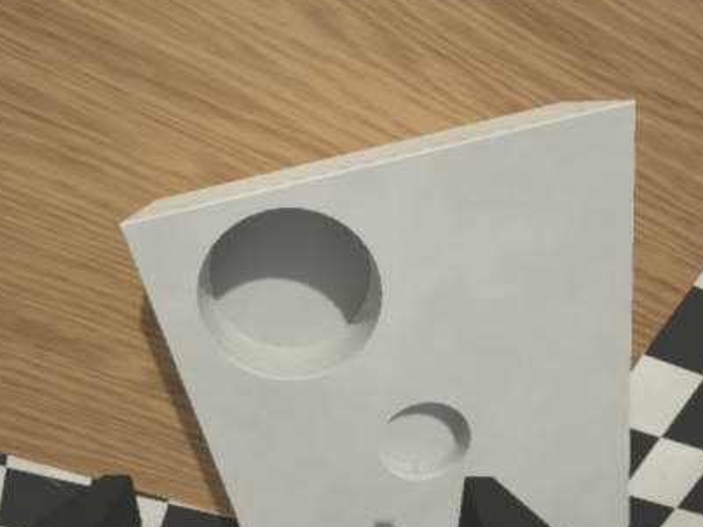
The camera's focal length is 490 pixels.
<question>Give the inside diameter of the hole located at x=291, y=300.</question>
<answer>5.2cm</answer>
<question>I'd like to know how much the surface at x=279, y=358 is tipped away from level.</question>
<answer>90°</answer>
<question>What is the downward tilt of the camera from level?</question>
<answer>72°</answer>
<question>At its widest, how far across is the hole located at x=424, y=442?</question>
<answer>3.1cm</answer>
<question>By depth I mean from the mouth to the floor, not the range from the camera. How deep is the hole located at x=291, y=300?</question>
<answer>2.2cm</answer>
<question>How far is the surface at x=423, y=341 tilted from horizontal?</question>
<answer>0°</answer>
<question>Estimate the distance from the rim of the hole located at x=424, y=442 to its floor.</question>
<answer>0.8cm</answer>
